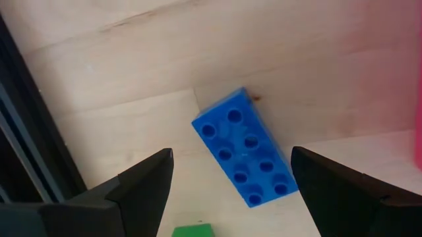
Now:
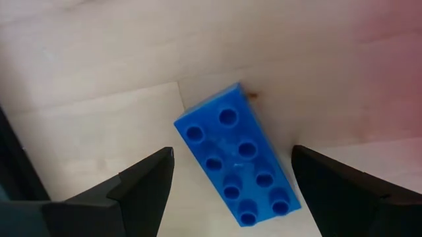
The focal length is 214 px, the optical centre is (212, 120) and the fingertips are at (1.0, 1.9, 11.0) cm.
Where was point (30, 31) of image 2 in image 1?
[74, 49]
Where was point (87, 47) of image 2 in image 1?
[119, 61]
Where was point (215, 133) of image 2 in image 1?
[225, 129]
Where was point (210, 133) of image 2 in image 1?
[220, 130]
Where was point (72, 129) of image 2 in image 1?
[106, 128]
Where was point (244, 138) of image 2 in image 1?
[248, 133]
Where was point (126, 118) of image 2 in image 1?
[151, 119]
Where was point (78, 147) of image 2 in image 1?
[112, 142]
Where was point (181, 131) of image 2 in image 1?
[197, 129]
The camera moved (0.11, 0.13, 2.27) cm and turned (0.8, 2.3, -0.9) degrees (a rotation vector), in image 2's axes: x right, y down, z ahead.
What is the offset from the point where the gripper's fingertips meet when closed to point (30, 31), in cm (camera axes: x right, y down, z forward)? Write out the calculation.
Same point in image 1: (74, 49)
Lens distortion: small
With the camera's turn undone = (74, 49) rotated by (-0.8, -2.3, 0.9) degrees = (63, 48)
Shift in x = 63 - 30 = 33 px
Pixels from centre = 63 - 212 = -149 px
Depth = (focal length * move right - pixels from centre * move ahead) / shift = (214 * 0.11 - (-149) * 2.27) / 33 = (23.54 - (-338.23)) / 33 = 361.77 / 33 = 11.0 cm
Right of the camera = (x - centre x) * depth / focal length = (30 - 212) * 11.0 / 214 = -9.4 cm
Down from the camera = (y - centre y) * depth / focal length = (31 - 120) * 11.0 / 214 = -4.6 cm
From the fingertips = (right, down, depth) - fingertips = (-9.4, -4.6, 11.0) - (1.0, 1.9, 11.0) = (-10.4, -6.5, 0.0) cm
Would closing now pinch that exact spot? no
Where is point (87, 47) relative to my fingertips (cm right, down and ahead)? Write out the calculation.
Same point in image 1: (119, 61)
Lens distortion: small
With the camera's turn undone = (119, 61) rotated by (-0.8, -2.3, 0.9) degrees = (110, 62)
Shift in x = 110 - 87 = 23 px
Pixels from centre = 110 - 212 = -102 px
Depth = (focal length * move right - pixels from centre * move ahead) / shift = (214 * 0.11 - (-102) * 2.27) / 23 = (23.54 - (-231.54)) / 23 = 255.08 / 23 = 11.1 cm
Right of the camera ~ -6.6 cm
Down from the camera ~ -3.9 cm
From the fingertips = (right, down, depth) - fingertips = (-6.6, -3.9, 11.1) - (1.0, 1.9, 11.0) = (-7.6, -5.8, 0.1) cm
Would closing now pinch that exact spot? no
